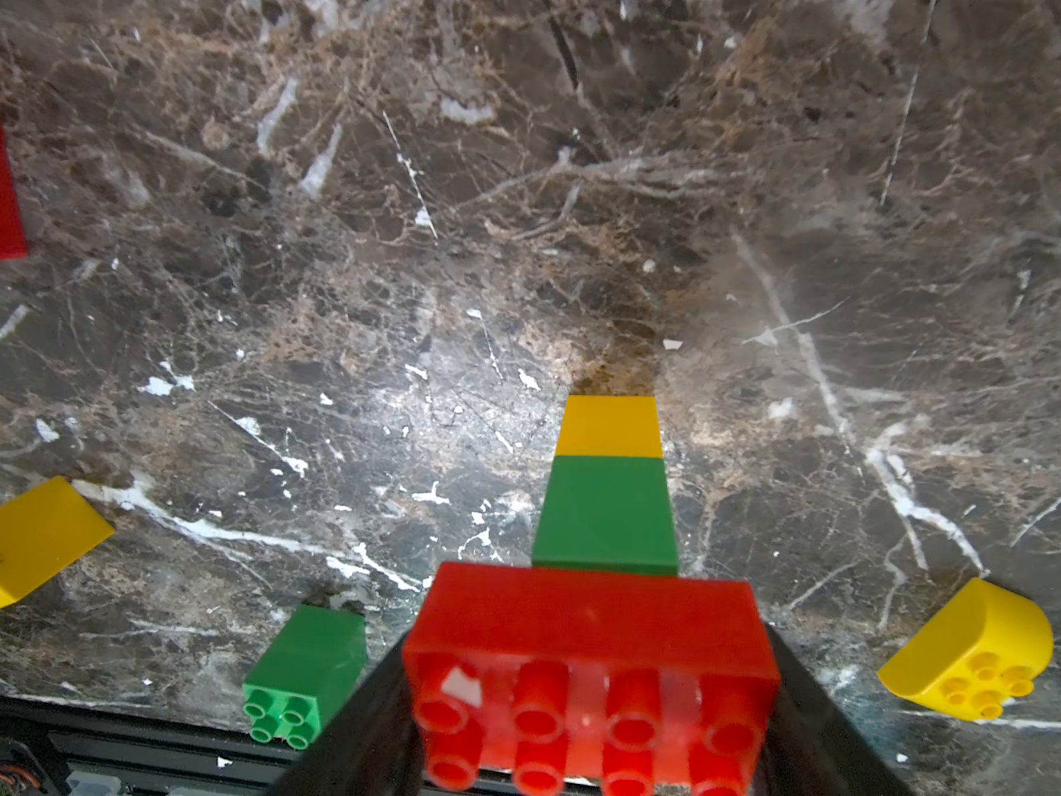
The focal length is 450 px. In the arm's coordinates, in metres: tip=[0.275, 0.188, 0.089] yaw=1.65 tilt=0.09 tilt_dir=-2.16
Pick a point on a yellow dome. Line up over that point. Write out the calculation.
Yellow dome: pixel (969, 654)
Going straight down, the gripper lands at: (591, 650)
Error right in the picture: about 0.147 m
Error up in the picture: about -0.073 m
Picture right, in the arm's axes = (cos(yaw), sin(yaw)) = (cos(1.65), sin(1.65)) = (-0.079, 0.997)
Picture up, in the arm's axes = (-sin(yaw), cos(yaw)) = (-0.997, -0.079)
Move = error right * picture right + error up * picture up = 0.147 * (-0.079, 0.997) + (-0.073) * (-0.997, -0.079) = (0.061, 0.152) m
New position = tip + move = (0.275, 0.188) + (0.061, 0.152) = (0.336, 0.340) m
Length of the move = sqrt(0.061^2 + 0.152^2) = 0.164 m
Lined up before moving (within 0.02 m)? 0.164 >= 0.02, so no
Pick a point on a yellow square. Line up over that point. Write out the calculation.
Yellow square: pixel (607, 424)
Going straight down, the gripper lands at: (591, 650)
Error right in the picture: about 0.001 m
Error up in the picture: about 0.020 m
Picture right, in the arm's axes = (cos(yaw), sin(yaw)) = (cos(1.65), sin(1.65)) = (-0.079, 0.997)
Picture up, in the arm's axes = (-sin(yaw), cos(yaw)) = (-0.997, -0.079)
Move = error right * picture right + error up * picture up = 0.001 * (-0.079, 0.997) + 0.020 * (-0.997, -0.079) = (-0.020, -0.001) m
New position = tip + move = (0.275, 0.188) + (-0.020, -0.001) = (0.255, 0.187) m
Length of the move = sqrt((-0.020)^2 + (-0.001)^2) = 0.02002 m
Lined up before moving (within 0.02 m)? 0.02002 >= 0.02, so no
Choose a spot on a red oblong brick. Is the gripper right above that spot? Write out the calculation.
Red oblong brick: pixel (591, 662)
Going straight down, the gripper lands at: (591, 650)
Error right in the picture: about 0.001 m
Error up in the picture: about 0.017 m, ignoring height (the point only appears below the landing spot because of the viewpoint)
Picture right, in the arm's axes = (cos(yaw), sin(yaw)) = (cos(1.65), sin(1.65)) = (-0.079, 0.997)
Picture up, in the arm's axes = (-sin(yaw), cos(yaw)) = (-0.997, -0.079)
Move = error right * picture right + error up * picture up = 0.001 * (-0.079, 0.997) + 0.017 * (-0.997, -0.079) = (-0.017, 0.000) m
New position = tip + move = (0.275, 0.188) + (-0.017, 0.000) = (0.258, 0.188) m
Length of the move = sqrt((-0.017)^2 + 0.000^2) = 0.017 m
Lined up (within 0.02 m)? 0.017 < 0.02, so yes
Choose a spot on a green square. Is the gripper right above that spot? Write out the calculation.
Green square: pixel (605, 513)
Going straight down, the gripper lands at: (591, 650)
Error right in the picture: about 0.002 m
Error up in the picture: about 0.017 m
Picture right, in the arm's axes = (cos(yaw), sin(yaw)) = (cos(1.65), sin(1.65)) = (-0.079, 0.997)
Picture up, in the arm's axes = (-sin(yaw), cos(yaw)) = (-0.997, -0.079)
Move = error right * picture right + error up * picture up = 0.002 * (-0.079, 0.997) + 0.017 * (-0.997, -0.079) = (-0.017, 0.001) m
New position = tip + move = (0.275, 0.188) + (-0.017, 0.001) = (0.258, 0.189) m
Length of the move = sqrt((-0.017)^2 + 0.001^2) = 0.017 m
Lined up (within 0.02 m)? 0.017 < 0.02, so yes
